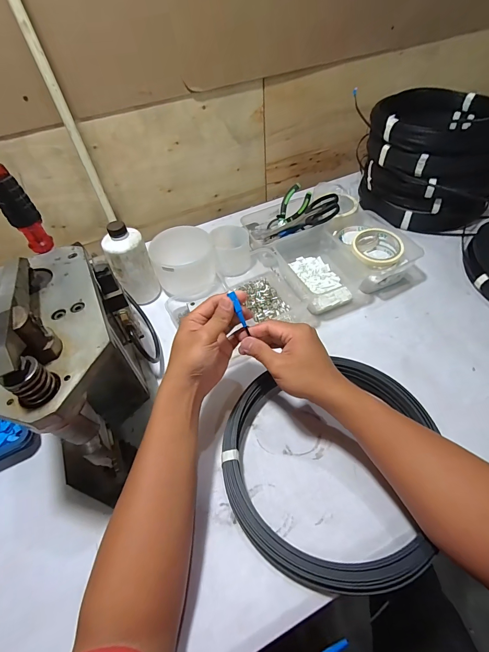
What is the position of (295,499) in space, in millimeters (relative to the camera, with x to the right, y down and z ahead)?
(65, 219, 405)

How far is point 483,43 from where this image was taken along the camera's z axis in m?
1.059

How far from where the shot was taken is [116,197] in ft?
2.598

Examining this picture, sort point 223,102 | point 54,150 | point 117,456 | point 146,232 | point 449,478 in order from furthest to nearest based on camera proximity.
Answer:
point 146,232
point 223,102
point 54,150
point 117,456
point 449,478

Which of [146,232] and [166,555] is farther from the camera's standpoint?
[146,232]

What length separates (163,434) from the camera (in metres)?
0.356

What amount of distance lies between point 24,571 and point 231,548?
244 millimetres

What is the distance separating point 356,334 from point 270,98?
0.652m

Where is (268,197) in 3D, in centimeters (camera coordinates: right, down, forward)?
(7.6, -40.0, 99.9)

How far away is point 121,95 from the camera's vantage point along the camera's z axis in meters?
0.668

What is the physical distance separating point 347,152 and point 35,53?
82.3 cm

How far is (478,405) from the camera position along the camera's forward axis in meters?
0.468

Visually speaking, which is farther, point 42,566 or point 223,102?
point 223,102

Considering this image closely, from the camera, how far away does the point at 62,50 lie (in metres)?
0.576

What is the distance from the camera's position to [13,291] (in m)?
0.299

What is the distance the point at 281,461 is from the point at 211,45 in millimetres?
820

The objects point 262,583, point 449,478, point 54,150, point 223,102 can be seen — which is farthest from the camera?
point 223,102

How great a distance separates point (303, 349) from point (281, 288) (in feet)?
0.969

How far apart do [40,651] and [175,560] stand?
170 millimetres

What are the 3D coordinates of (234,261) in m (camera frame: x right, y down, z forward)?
(-0.021, -0.136, 0.672)

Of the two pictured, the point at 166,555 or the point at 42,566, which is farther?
the point at 42,566

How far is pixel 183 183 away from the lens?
859 mm

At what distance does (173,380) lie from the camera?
14.54 inches
